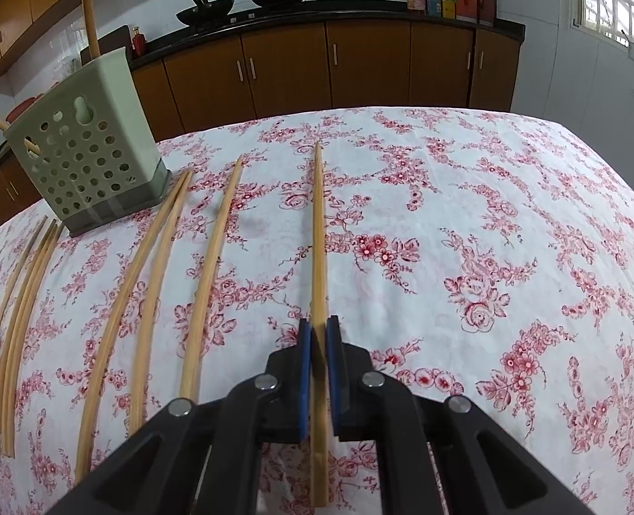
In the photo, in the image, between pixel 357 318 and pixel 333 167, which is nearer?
pixel 357 318

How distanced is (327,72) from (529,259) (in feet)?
4.152

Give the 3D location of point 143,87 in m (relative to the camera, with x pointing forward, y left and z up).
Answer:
(0.938, 0.812, 0.799)

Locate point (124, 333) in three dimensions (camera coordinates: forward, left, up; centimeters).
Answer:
(13.2, 11.4, -4.5)

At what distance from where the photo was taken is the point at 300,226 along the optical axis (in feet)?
0.577

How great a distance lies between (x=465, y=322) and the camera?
0.398ft

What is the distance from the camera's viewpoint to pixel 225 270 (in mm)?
156

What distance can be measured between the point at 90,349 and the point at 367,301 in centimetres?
17.1

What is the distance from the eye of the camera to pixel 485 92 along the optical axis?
1.156 m

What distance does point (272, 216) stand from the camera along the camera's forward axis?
0.184m

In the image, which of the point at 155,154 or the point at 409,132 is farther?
the point at 409,132

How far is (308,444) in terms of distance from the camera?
9.4 cm

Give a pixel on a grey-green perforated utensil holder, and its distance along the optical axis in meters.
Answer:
[89, 155], 0.156 meters

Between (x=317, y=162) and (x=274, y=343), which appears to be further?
(x=317, y=162)

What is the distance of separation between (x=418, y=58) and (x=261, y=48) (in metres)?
0.737

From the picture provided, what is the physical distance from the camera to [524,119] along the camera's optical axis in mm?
307

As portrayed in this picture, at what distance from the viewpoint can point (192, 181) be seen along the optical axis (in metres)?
0.228

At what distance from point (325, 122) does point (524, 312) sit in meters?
0.264
